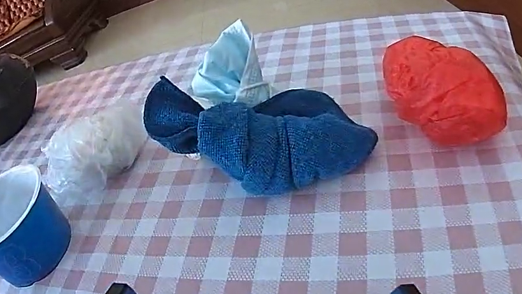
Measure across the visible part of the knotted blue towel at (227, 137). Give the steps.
Actual size ≈ 13.2 cm
Edges: (147, 130), (372, 150)
Size in the image = sqrt((372 - 147)^2 + (150 - 130)^2) = 226 px
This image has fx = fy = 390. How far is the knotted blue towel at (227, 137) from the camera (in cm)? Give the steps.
Depth = focal length * actual size / size in the image = 390 * 13.2 / 226 = 22.8 cm
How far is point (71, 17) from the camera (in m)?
1.866
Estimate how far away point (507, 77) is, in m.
0.262
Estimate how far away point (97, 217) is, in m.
0.270
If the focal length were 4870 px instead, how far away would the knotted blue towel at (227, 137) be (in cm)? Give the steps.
Depth = focal length * actual size / size in the image = 4870 * 13.2 / 226 = 284.4 cm
